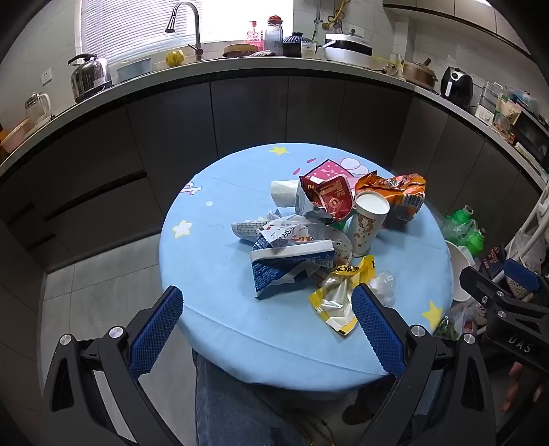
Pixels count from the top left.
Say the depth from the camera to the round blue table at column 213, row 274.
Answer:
28.3 centimetres
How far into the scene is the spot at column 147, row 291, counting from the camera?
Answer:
83.5 centimetres
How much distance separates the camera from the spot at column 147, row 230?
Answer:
100.0 centimetres
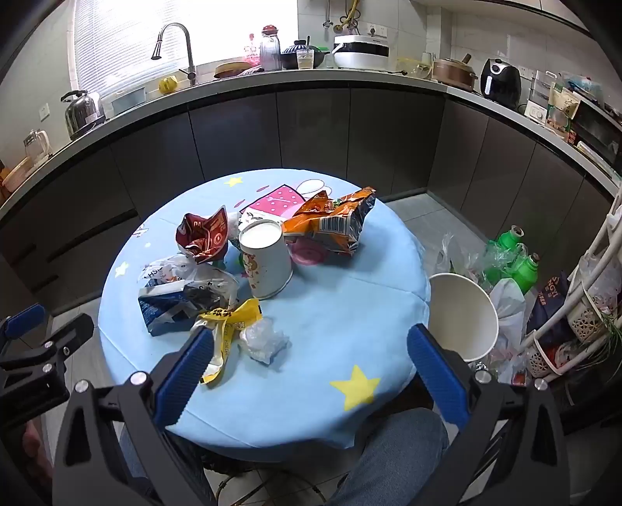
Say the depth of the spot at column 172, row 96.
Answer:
58.5 centimetres
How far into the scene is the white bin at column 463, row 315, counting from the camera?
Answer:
46.6 centimetres
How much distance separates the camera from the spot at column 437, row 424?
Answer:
26.5 centimetres
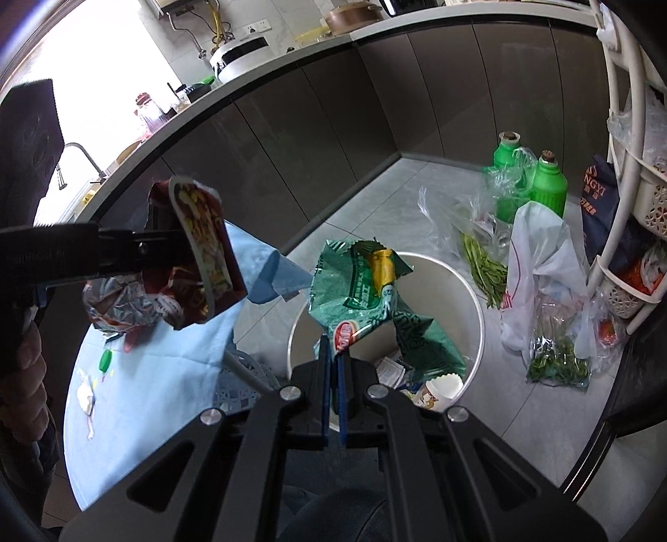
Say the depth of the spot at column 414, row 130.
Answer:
112.3 centimetres
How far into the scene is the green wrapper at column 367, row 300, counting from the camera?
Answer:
12.7 centimetres
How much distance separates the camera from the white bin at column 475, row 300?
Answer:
20.4 centimetres
